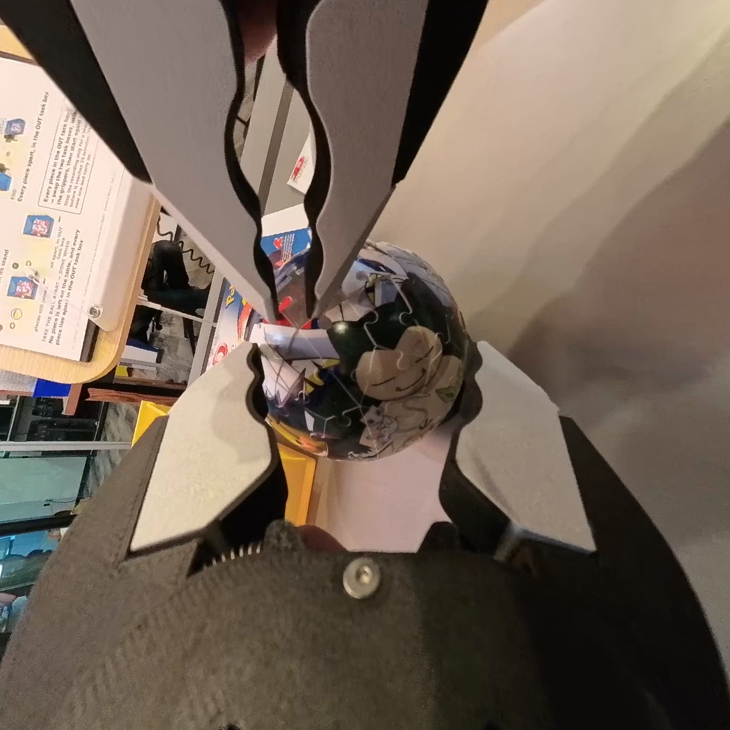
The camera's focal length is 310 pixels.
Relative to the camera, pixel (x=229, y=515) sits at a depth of 6.2 cm.
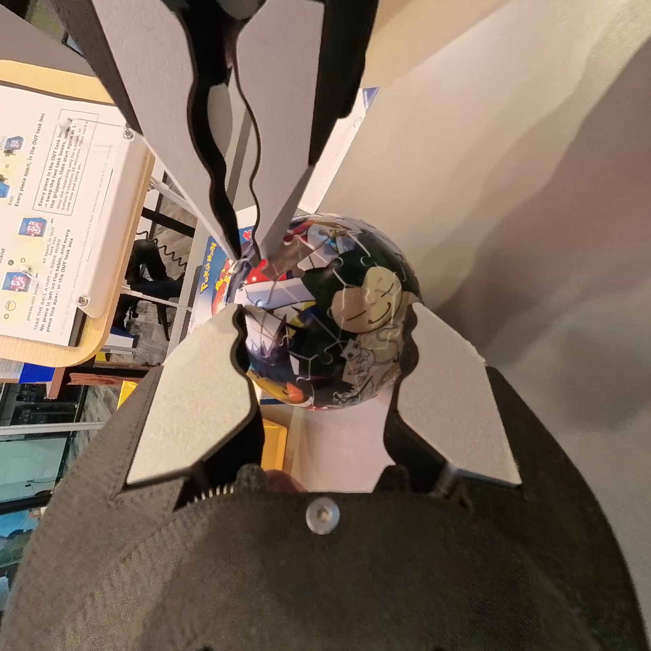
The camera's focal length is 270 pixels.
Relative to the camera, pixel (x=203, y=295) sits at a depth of 37.3 cm.
